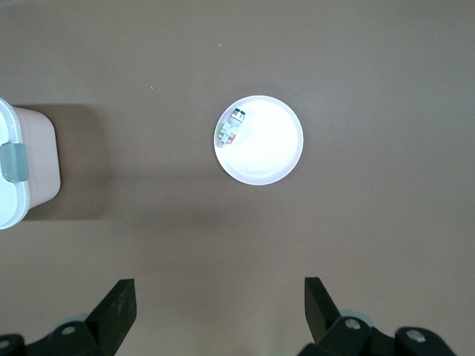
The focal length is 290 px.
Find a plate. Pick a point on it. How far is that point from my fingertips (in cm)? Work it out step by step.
Where the fingertips would meet: at (220, 283), depth ≈ 16.4 cm
Plate: at (264, 151), depth ≈ 61.4 cm
Forward = object depth - fingertip depth = 61.4 - 16.4 = 45.0 cm
Right of the fingertips ≈ 6.5 cm
Down from the fingertips ≈ -11.9 cm
Straight-line distance = √(forward² + right² + down²) = √(45.0² + 6.5² + (-11.9)²) = 47.0 cm
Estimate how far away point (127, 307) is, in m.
0.139
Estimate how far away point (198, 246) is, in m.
0.653
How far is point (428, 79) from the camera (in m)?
0.581
